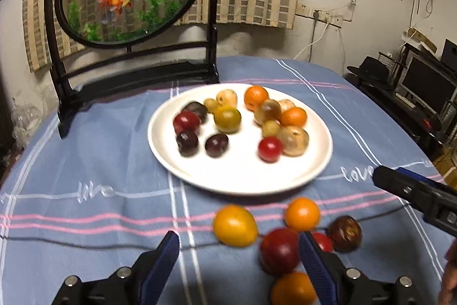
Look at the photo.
Query: Width across the dark purple fruit near <217, 144>, please.
Result: 1.3in
Query: Now determine: the tangerine near <256, 94> or the white plate, which is farther from the camera?
Result: the tangerine
